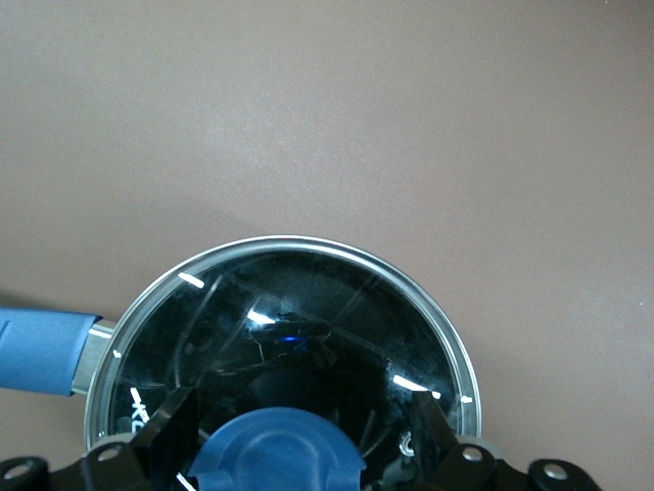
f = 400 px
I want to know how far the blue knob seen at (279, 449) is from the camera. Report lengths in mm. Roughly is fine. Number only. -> 131
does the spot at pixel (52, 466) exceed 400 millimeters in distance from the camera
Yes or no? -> No
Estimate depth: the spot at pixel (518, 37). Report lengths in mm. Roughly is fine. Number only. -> 256
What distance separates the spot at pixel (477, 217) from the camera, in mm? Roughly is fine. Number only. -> 260
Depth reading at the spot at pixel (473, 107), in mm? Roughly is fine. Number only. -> 257
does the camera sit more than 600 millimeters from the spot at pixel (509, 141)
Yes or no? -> No
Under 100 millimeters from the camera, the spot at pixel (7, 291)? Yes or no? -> No
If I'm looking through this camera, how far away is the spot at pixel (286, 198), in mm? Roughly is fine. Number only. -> 254
